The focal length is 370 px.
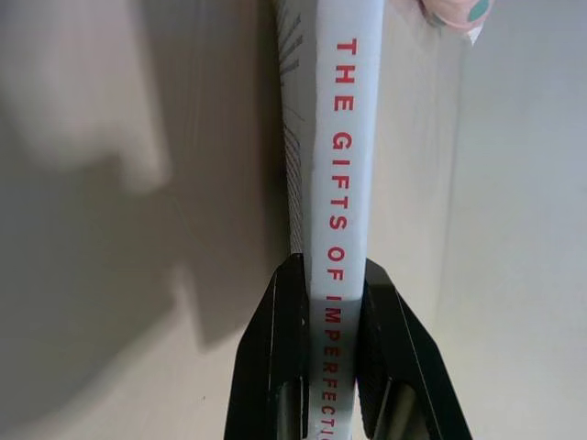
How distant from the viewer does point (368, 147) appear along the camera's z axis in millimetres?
67

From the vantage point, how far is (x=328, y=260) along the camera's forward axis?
0.235 ft

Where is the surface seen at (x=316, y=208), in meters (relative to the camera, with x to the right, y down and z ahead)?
(0.004, -0.002, 0.069)

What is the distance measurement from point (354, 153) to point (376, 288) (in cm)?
2.9

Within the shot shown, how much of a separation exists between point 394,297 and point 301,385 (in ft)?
0.085

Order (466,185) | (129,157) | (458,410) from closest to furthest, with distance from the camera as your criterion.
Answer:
(458,410) → (129,157) → (466,185)

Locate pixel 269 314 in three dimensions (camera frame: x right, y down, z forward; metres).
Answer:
(-0.005, 0.019, 0.073)

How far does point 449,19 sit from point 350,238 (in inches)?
17.60

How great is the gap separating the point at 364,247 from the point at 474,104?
2.801ft

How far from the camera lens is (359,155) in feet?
0.218

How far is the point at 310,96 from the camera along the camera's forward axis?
0.217 ft

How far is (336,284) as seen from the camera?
0.073m

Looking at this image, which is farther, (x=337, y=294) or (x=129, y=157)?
(x=129, y=157)

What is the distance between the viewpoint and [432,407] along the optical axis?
0.197ft

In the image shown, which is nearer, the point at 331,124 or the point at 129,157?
the point at 331,124

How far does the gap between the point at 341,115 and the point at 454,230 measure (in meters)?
0.830

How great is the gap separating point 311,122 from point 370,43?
0.016 meters

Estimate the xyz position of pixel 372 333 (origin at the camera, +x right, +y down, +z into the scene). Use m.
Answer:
(0.015, 0.021, 0.070)

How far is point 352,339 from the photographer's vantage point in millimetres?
77

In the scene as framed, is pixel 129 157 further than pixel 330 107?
Yes

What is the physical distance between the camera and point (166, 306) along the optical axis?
0.348 ft

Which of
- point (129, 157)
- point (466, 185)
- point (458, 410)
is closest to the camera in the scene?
point (458, 410)

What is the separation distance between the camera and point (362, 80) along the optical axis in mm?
63
